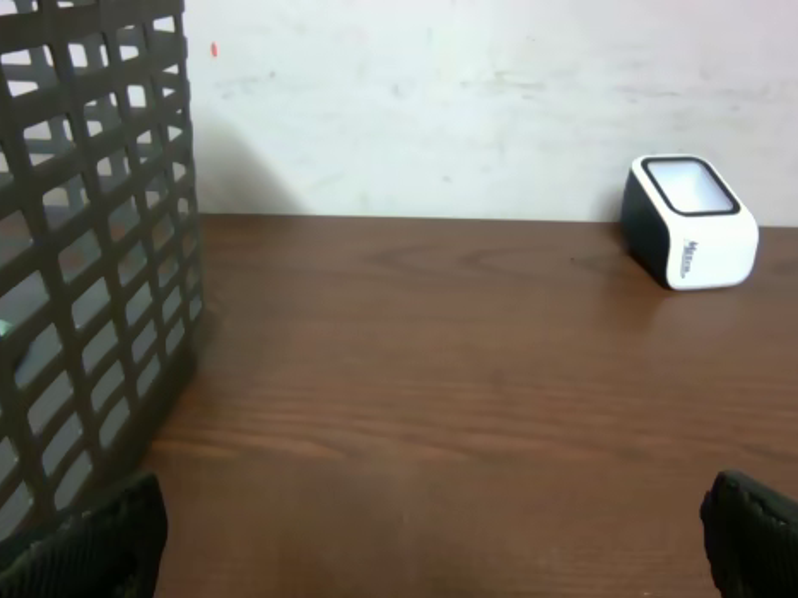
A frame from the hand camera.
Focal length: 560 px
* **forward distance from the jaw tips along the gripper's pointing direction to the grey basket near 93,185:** 16cm
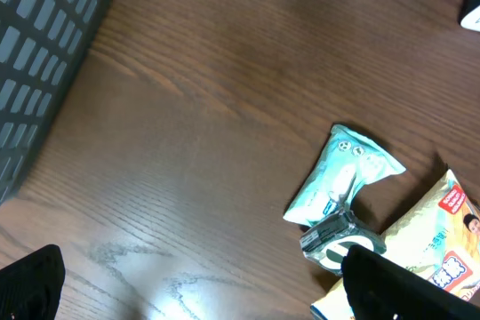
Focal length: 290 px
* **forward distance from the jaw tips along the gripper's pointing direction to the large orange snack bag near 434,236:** 16cm
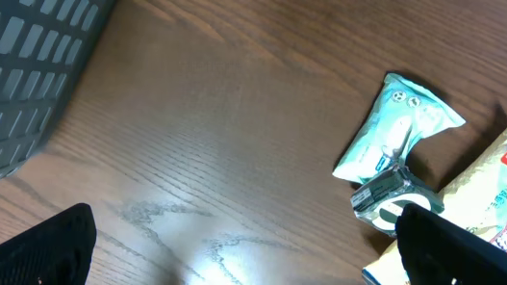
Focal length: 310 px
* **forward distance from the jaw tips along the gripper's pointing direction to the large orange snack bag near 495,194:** 16cm
